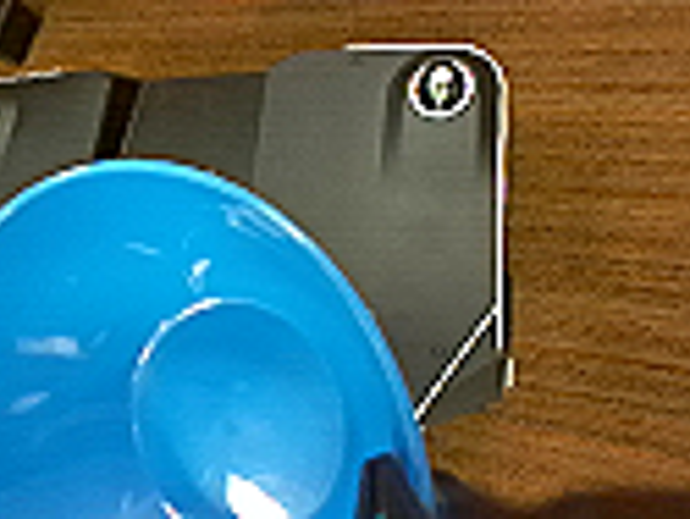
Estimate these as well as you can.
Which of point <96, 438> and point <659, 74> is the camera farther from? point <659, 74>
Please compute the straight-line distance between the blue bowl at <168, 361> and point <494, 229>. (in meters) 0.314 m
How much farther from the camera is point <494, 229> than point <179, 311>, in meters? 0.239 m
Does the camera see point <648, 273> from a shorter distance than point <162, 350>? Answer yes or no. no
depth of the blue bowl at <168, 361>
(in meters) 0.180 m
So how far away from us is point <218, 466> in this picture, in meters? 0.175 m
